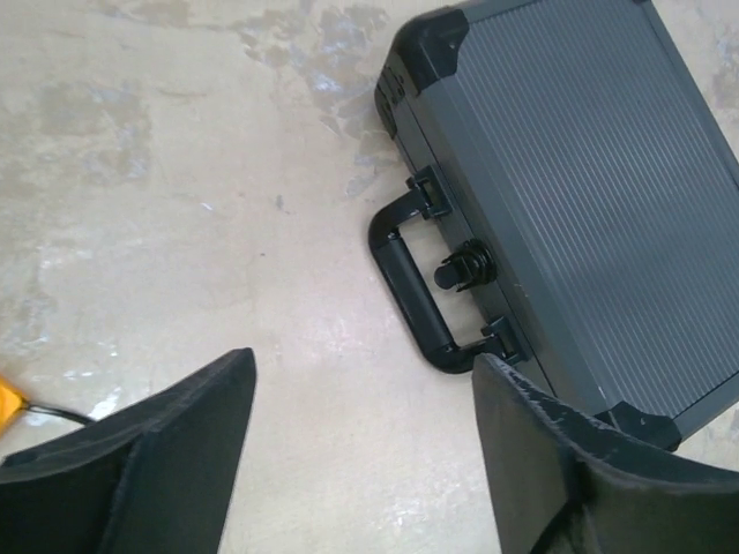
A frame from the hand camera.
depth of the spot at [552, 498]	8 cm
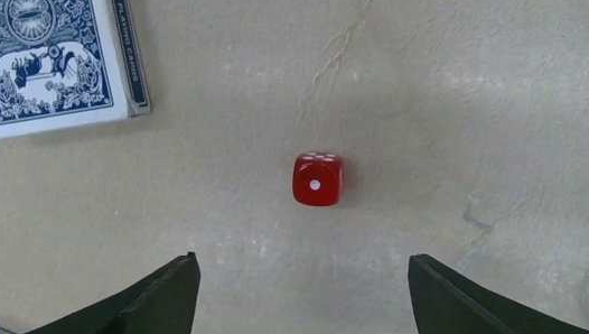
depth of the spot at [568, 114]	17 cm
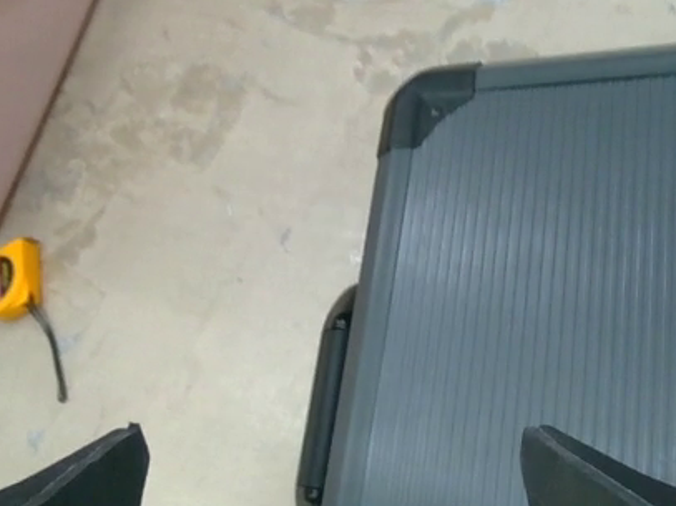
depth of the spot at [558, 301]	29 cm
